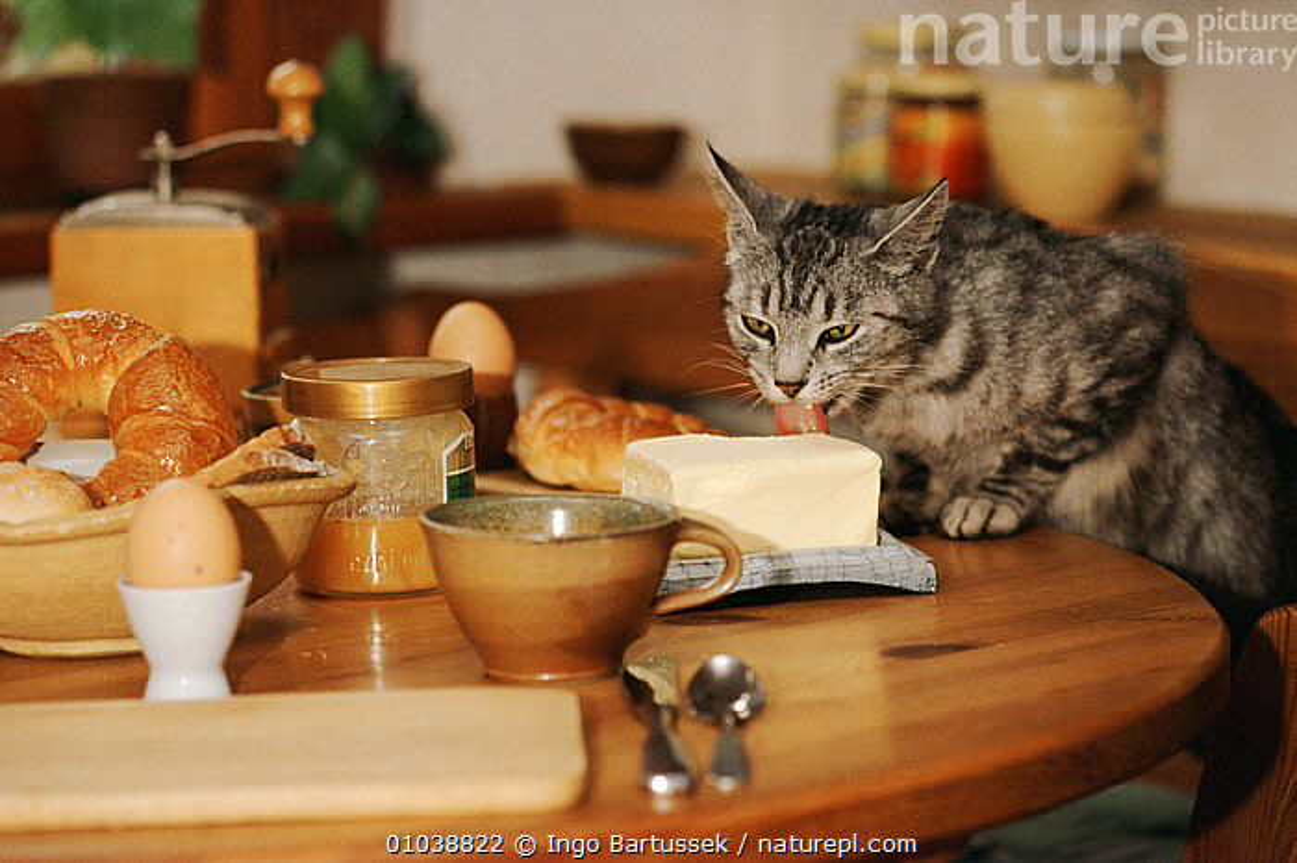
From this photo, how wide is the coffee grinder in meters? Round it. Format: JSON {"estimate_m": 0.14}
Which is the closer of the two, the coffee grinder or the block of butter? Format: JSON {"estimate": "block of butter"}
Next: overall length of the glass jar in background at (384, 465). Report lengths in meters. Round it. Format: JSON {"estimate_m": 0.11}
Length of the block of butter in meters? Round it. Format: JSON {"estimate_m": 0.12}
